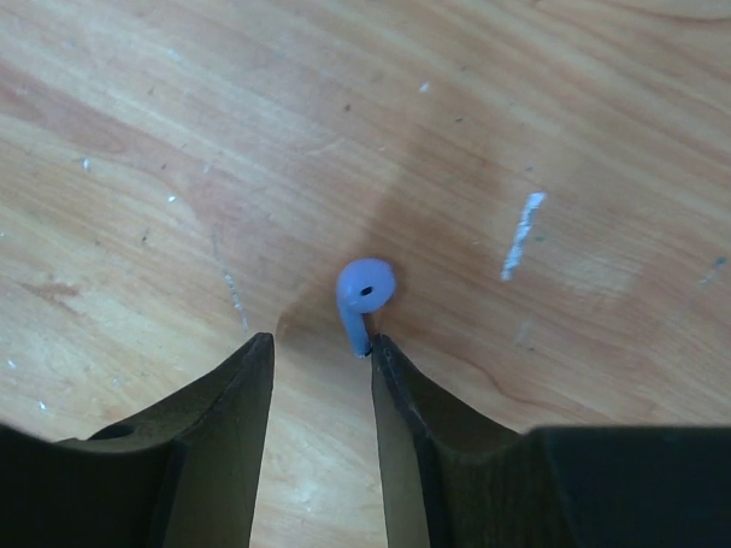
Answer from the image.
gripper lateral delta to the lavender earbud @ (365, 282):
Right 0.5 inches.
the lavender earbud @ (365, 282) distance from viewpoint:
5.4 inches.
